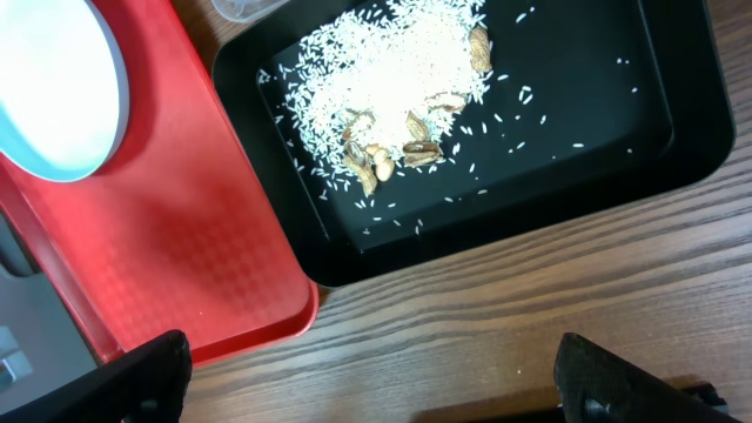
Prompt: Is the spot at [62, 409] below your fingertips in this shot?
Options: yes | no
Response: yes

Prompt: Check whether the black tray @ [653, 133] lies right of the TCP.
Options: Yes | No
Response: Yes

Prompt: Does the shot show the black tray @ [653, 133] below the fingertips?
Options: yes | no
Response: no

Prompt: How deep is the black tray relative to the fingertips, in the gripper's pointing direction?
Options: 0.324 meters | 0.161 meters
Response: 0.161 meters

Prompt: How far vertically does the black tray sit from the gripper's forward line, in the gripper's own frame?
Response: Up: 0.018 meters.

